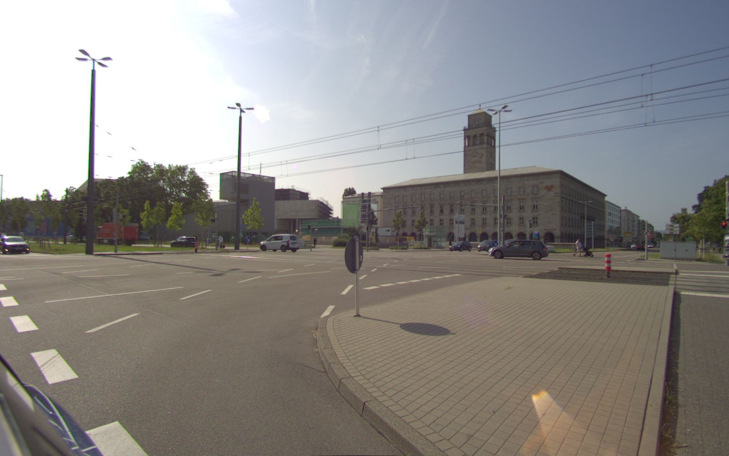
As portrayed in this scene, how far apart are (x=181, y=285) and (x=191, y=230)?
74.6 m

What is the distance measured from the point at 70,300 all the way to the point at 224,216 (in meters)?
64.9

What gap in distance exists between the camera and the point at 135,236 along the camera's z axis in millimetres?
58488

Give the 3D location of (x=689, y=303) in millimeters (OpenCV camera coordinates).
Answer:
(6867, 1540, 7873)

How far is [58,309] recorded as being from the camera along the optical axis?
24.8ft

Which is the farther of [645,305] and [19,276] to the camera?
[19,276]

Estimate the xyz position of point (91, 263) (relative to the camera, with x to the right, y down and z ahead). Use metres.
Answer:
(-13.78, 1.81, 19.51)

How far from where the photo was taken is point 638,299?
7675 mm

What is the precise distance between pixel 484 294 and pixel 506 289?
3.50ft

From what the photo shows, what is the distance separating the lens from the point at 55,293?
949 centimetres

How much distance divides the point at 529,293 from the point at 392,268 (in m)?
9.17

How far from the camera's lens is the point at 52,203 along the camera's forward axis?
126 feet

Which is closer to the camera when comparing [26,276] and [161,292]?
[161,292]

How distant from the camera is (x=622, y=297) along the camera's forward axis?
7756mm

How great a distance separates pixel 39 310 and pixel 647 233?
4919 cm

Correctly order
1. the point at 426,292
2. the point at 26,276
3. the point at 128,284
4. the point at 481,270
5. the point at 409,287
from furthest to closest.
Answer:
the point at 481,270 > the point at 26,276 > the point at 128,284 > the point at 409,287 > the point at 426,292

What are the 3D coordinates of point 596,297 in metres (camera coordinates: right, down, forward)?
(4.92, 1.42, 7.85)

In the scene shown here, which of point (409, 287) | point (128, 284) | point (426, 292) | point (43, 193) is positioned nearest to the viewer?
point (426, 292)

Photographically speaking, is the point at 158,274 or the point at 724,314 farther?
the point at 158,274

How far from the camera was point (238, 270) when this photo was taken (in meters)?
15.8

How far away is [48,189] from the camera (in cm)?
3836

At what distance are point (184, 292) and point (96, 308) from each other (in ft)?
7.55

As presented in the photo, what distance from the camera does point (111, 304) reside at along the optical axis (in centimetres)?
829
